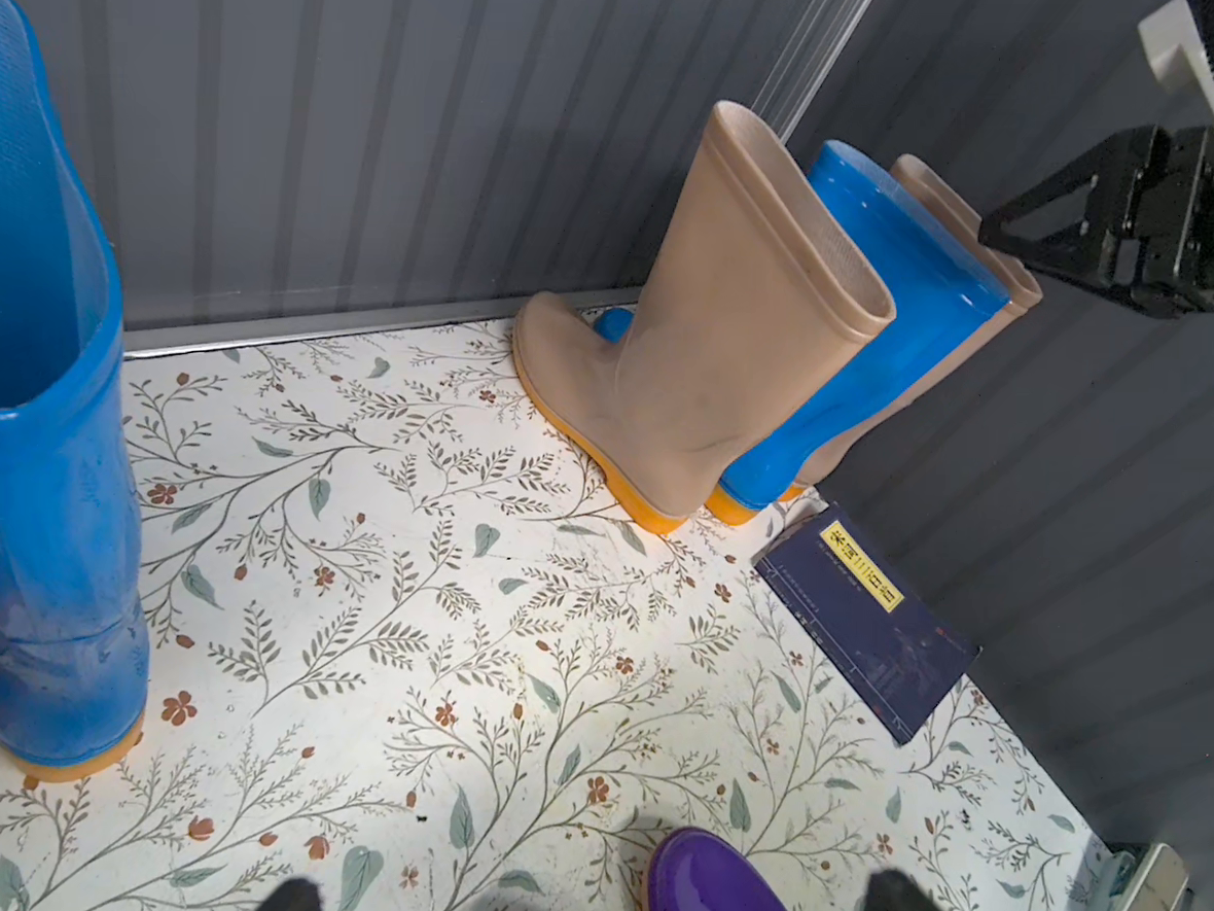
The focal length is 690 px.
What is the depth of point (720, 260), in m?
0.450
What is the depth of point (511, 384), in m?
0.621
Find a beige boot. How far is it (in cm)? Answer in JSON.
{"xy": [763, 303], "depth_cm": 43.8}
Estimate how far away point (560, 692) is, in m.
0.466
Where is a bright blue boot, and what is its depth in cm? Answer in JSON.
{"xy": [49, 544], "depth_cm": 17.6}
